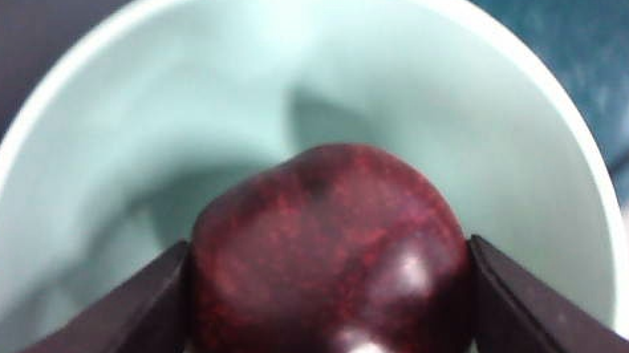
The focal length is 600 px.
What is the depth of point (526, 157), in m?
0.132
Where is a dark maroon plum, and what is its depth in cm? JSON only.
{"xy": [332, 282], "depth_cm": 9.4}
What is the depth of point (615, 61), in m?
0.192
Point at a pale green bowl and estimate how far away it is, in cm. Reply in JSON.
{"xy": [250, 63], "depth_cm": 14.5}
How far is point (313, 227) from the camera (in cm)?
10.0
